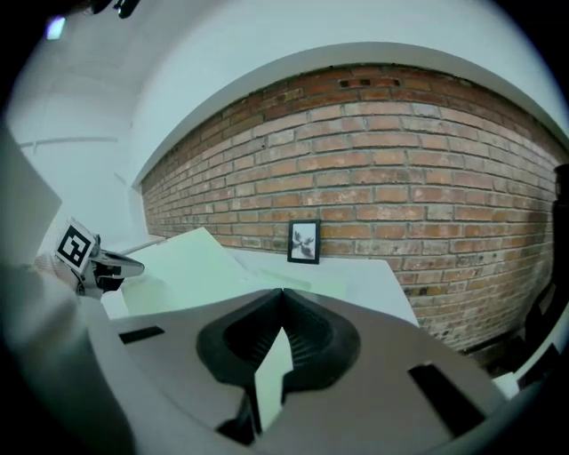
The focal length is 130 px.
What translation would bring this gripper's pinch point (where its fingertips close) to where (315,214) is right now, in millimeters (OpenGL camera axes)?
(112, 90, -357)

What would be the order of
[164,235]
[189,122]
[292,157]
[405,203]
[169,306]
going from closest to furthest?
[169,306], [405,203], [292,157], [189,122], [164,235]

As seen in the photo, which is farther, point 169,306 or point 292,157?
point 292,157

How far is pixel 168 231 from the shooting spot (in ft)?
3.224

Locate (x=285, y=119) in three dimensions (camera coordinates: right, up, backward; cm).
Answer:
(0.2, 39.8, -43.0)

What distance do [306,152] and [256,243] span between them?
420 millimetres

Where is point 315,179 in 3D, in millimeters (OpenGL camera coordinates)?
(102, 157, -439)

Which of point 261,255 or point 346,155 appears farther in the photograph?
point 261,255

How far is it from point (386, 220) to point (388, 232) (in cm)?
4.0

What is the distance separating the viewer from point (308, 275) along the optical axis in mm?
373

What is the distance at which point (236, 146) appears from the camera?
1.764 feet

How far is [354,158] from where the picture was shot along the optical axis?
37.6cm

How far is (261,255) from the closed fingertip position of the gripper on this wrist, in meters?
0.458

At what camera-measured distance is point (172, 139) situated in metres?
0.607

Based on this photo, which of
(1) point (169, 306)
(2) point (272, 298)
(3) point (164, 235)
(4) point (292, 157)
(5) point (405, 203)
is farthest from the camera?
(3) point (164, 235)

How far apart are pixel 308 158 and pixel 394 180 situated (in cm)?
28.8

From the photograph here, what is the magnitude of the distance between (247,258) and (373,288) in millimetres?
454

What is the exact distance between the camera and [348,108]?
34.2 centimetres

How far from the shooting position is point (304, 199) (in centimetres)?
46.7

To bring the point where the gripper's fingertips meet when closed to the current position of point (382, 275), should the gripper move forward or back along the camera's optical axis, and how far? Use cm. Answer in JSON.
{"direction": "forward", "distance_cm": 20.2}

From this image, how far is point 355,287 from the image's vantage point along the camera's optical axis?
290 millimetres

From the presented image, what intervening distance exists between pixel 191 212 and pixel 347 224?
87.9 cm

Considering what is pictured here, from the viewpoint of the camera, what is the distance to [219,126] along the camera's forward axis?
0.554 metres

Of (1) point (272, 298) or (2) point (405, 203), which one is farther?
(2) point (405, 203)

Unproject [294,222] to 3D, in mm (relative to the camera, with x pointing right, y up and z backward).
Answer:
(34, 9, -482)

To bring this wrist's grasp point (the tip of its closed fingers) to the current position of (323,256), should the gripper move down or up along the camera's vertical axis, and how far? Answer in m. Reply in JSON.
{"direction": "down", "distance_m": 0.063}

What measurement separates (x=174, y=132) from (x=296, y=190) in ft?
2.562
